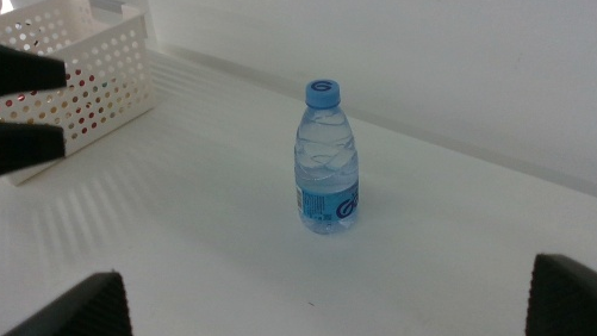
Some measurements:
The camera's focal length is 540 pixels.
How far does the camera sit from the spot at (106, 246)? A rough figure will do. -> 0.57m
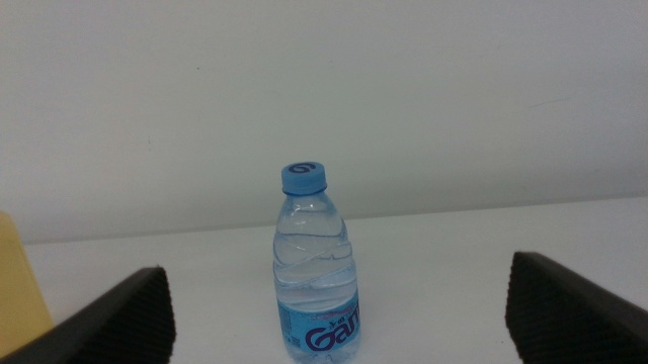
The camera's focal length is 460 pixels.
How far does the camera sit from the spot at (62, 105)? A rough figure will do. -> 0.59m
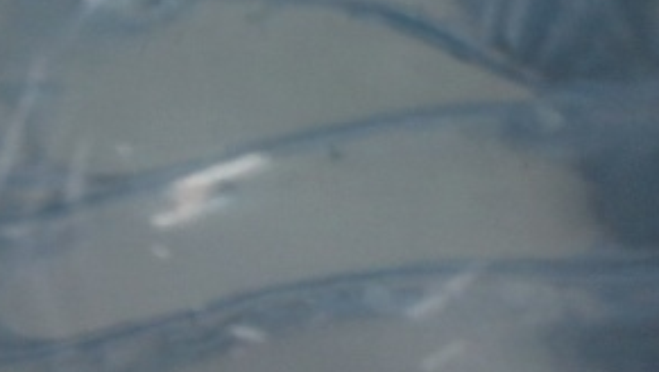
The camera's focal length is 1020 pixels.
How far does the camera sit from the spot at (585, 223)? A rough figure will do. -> 0.28m
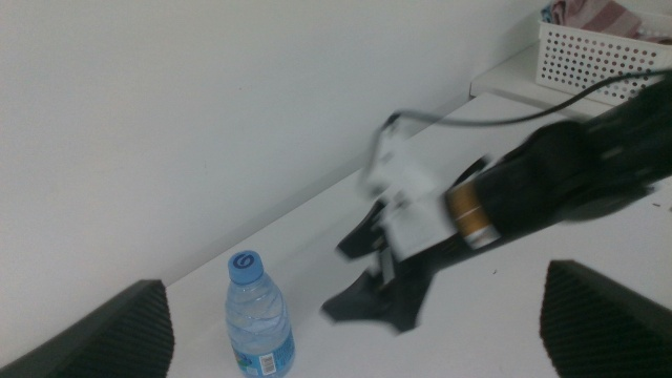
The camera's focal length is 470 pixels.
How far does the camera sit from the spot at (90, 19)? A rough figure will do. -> 0.48m
